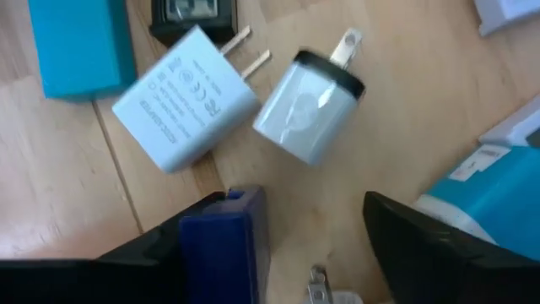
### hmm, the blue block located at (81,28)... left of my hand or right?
It's left for the blue block located at (81,28).

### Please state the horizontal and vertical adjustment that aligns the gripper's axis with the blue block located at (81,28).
It's 89 millimeters left and 66 millimeters up in the gripper's frame.

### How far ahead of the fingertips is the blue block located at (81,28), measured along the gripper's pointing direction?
25 millimeters ahead.

